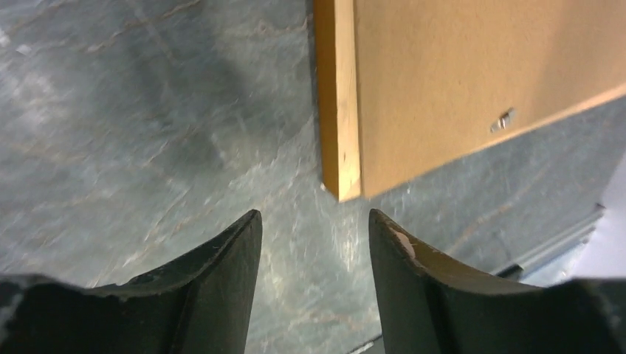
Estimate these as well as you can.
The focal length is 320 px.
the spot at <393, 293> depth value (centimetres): 11
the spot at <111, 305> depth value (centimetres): 4
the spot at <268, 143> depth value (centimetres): 17
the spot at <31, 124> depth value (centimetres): 12
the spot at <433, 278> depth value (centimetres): 7
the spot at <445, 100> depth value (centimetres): 19
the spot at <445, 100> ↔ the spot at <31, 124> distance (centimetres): 20
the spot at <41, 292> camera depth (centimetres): 4
